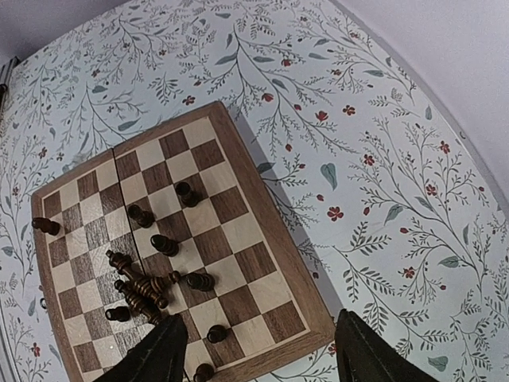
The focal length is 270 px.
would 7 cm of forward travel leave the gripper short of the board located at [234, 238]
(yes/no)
yes
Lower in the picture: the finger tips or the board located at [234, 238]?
In the picture, the finger tips appear lower than the board located at [234, 238].
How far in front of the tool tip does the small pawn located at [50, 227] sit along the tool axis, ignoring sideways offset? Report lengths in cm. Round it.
14 cm from the fingertips.
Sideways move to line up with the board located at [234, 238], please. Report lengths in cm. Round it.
2 cm left to line up with the board located at [234, 238].
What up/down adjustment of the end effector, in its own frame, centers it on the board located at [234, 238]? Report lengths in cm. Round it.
For the arm to point straight at the board located at [234, 238], its up/down shift in the tool frame is 6 cm down.
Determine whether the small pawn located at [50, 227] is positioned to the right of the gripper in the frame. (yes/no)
no
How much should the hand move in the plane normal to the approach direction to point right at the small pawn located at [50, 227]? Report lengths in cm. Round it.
In the end effector's frame, pointing the fingers straight at the small pawn located at [50, 227] calls for a shift of 23 cm left and 6 cm down.
